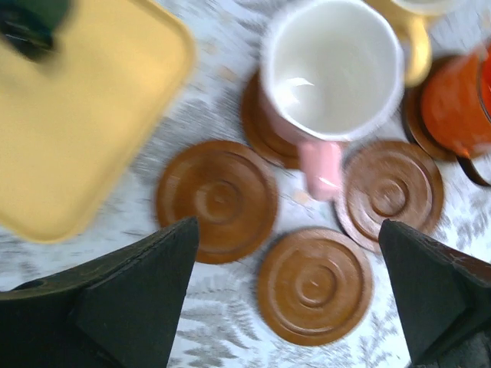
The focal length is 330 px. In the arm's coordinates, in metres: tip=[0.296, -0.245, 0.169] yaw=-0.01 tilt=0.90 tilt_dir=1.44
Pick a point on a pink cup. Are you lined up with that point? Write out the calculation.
Pink cup: pixel (332, 57)
Where the gripper would land if lowered straight down: (268, 212)
Gap right in the image: about 0.034 m
Gap up in the image: about 0.101 m
Image right, in the arm's axes = (cos(yaw), sin(yaw)) = (cos(-0.01), sin(-0.01)) = (1.000, -0.010)
Image up, in the arm's axes = (-sin(yaw), cos(yaw)) = (0.010, 1.000)
Move = gap right * image right + gap up * image up = 0.034 * (1.000, -0.010) + 0.101 * (0.010, 1.000) = (0.035, 0.101) m
Goal = tip + move = (0.296, -0.245) + (0.035, 0.101) = (0.331, -0.144) m
Distance to move = sqrt(0.035^2 + 0.101^2) = 0.107 m
Lined up (within 0.02 m)? 0.107 >= 0.02, so no
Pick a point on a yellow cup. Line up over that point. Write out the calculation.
Yellow cup: pixel (413, 23)
Where the gripper would land if lowered straight down: (268, 212)
Gap right in the image: about 0.089 m
Gap up in the image: about 0.127 m
Image right, in the arm's axes = (cos(yaw), sin(yaw)) = (cos(-0.01), sin(-0.01)) = (1.000, -0.010)
Image up, in the arm's axes = (-sin(yaw), cos(yaw)) = (0.010, 1.000)
Move = gap right * image right + gap up * image up = 0.089 * (1.000, -0.010) + 0.127 * (0.010, 1.000) = (0.090, 0.126) m
Goal = tip + move = (0.296, -0.245) + (0.090, 0.126) = (0.386, -0.119) m
Distance to move = sqrt(0.090^2 + 0.126^2) = 0.155 m
Already lined up (within 0.02 m)? 0.155 >= 0.02, so no
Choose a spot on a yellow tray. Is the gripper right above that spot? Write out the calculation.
Yellow tray: pixel (66, 113)
Where the gripper would land if lowered straight down: (268, 212)
Gap right in the image: about -0.170 m
Gap up in the image: about 0.084 m
Image right, in the arm's axes = (cos(yaw), sin(yaw)) = (cos(-0.01), sin(-0.01)) = (1.000, -0.010)
Image up, in the arm's axes = (-sin(yaw), cos(yaw)) = (0.010, 1.000)
Move = gap right * image right + gap up * image up = -0.170 * (1.000, -0.010) + 0.084 * (0.010, 1.000) = (-0.169, 0.086) m
Goal = tip + move = (0.296, -0.245) + (-0.169, 0.086) = (0.127, -0.159) m
Distance to move = sqrt((-0.169)^2 + 0.086^2) = 0.190 m
Lined up (within 0.02 m)? 0.190 >= 0.02, so no
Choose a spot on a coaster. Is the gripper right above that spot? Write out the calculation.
Coaster: pixel (217, 187)
Where the gripper would land if lowered straight down: (268, 212)
Gap right in the image: about -0.044 m
Gap up in the image: about 0.022 m
Image right, in the arm's axes = (cos(yaw), sin(yaw)) = (cos(-0.01), sin(-0.01)) = (1.000, -0.010)
Image up, in the arm's axes = (-sin(yaw), cos(yaw)) = (0.010, 1.000)
Move = gap right * image right + gap up * image up = -0.044 * (1.000, -0.010) + 0.022 * (0.010, 1.000) = (-0.044, 0.022) m
Goal = tip + move = (0.296, -0.245) + (-0.044, 0.022) = (0.252, -0.223) m
Distance to move = sqrt((-0.044)^2 + 0.022^2) = 0.049 m
Lined up (within 0.02 m)? 0.049 >= 0.02, so no
